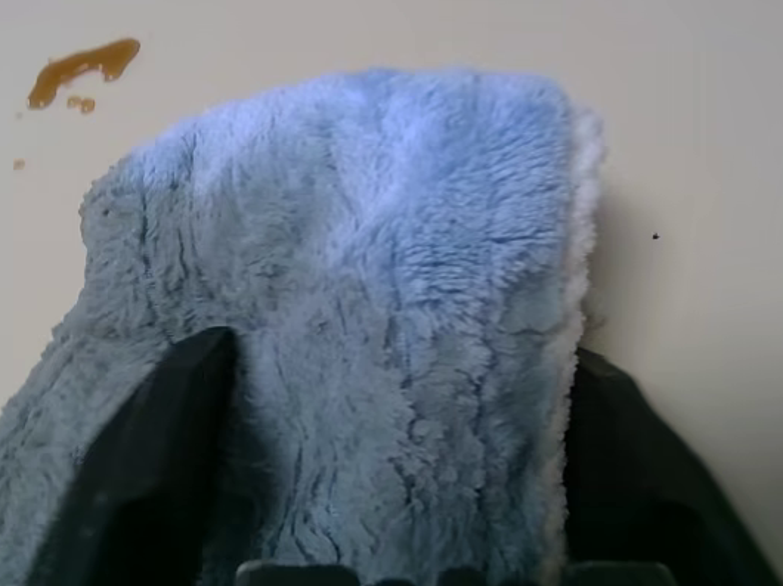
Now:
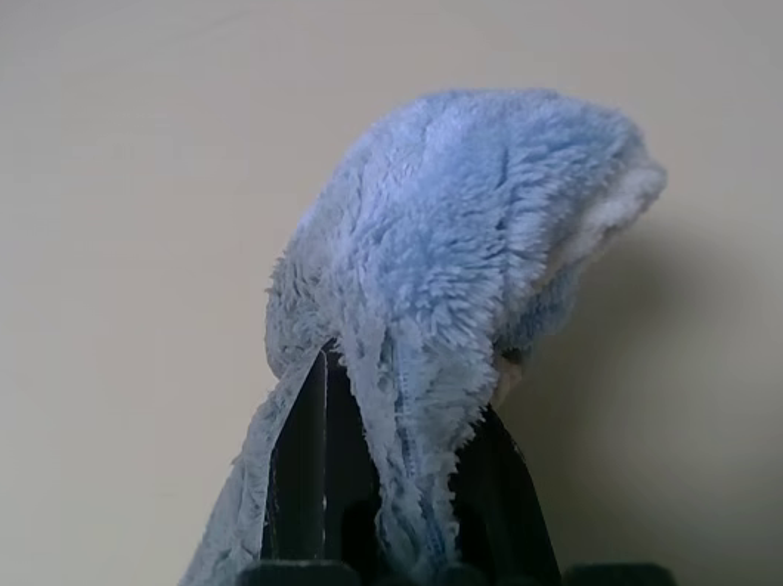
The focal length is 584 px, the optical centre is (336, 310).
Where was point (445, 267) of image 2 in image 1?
moved
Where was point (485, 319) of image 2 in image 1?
moved
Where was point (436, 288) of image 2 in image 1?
moved
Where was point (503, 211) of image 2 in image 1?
moved
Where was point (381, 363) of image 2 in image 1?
moved
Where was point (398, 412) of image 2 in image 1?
moved
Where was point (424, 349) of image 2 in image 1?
moved
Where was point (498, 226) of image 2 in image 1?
moved
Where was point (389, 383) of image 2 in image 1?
moved
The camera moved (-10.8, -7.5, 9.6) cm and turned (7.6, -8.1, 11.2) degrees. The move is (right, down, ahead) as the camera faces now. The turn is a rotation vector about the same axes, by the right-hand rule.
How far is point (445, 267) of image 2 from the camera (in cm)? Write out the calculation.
In image 1: it moved, so can't triangulate
Depth by eye ≈ 8.6 cm
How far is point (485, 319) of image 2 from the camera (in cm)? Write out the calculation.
In image 1: it moved, so can't triangulate
Depth by eye ≈ 8.4 cm
